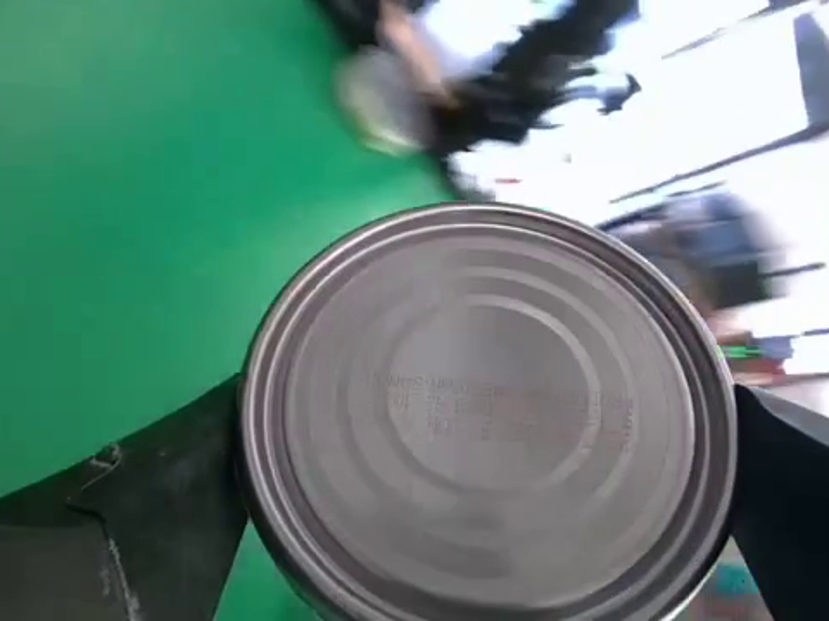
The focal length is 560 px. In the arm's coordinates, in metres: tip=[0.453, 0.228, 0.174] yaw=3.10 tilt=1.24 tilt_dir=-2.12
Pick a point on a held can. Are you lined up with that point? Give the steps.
Held can: pixel (489, 411)
Going straight down, the gripper lands at: (495, 407)
Gap right in the picture ≈ -0.013 m
Gap up in the picture ≈ -0.008 m
Picture right, in the arm's axes = (cos(yaw), sin(yaw)) = (cos(3.10), sin(3.10)) = (-0.999, 0.042)
Picture up, in the arm's axes = (-sin(yaw), cos(yaw)) = (-0.042, -0.999)
Move = gap right · picture right + gap up · picture up = -0.013 · (-0.999, 0.042) + (-0.008) · (-0.042, -0.999) = (0.013, 0.007) m
Goal = tip + move = (0.453, 0.228) + (0.013, 0.007) = (0.466, 0.235) m
Distance to move = √(0.013² + 0.007²) = 0.015 m
Lined up (within 0.02 m)? 0.015 < 0.02, so yes
